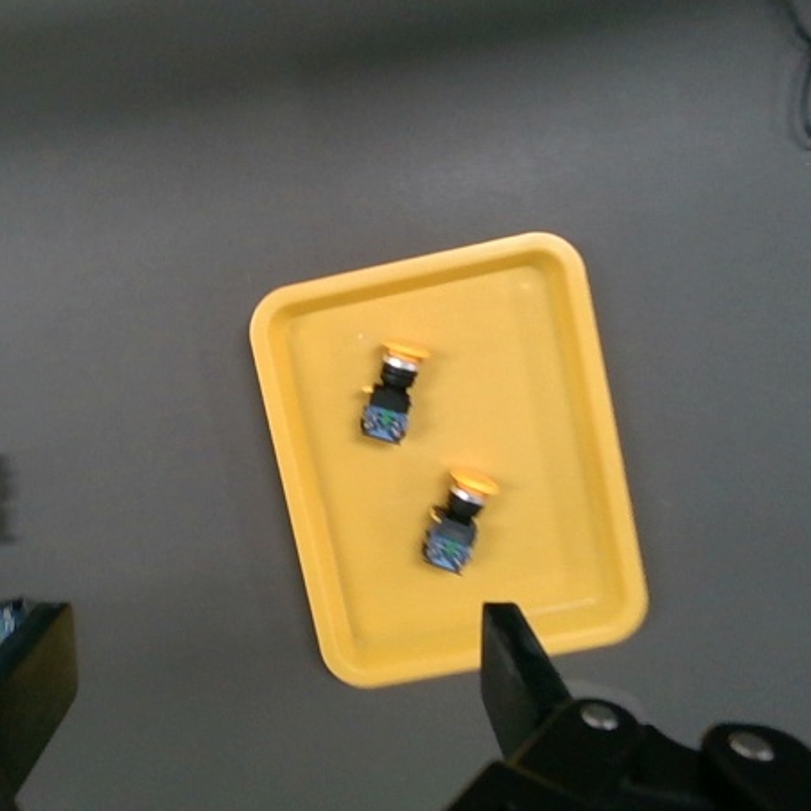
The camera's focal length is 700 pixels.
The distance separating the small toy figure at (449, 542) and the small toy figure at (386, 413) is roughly 11.5cm.
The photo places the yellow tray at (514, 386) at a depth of 57.2cm.
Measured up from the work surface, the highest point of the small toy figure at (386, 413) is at 3.8cm.
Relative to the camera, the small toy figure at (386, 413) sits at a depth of 54.5cm.
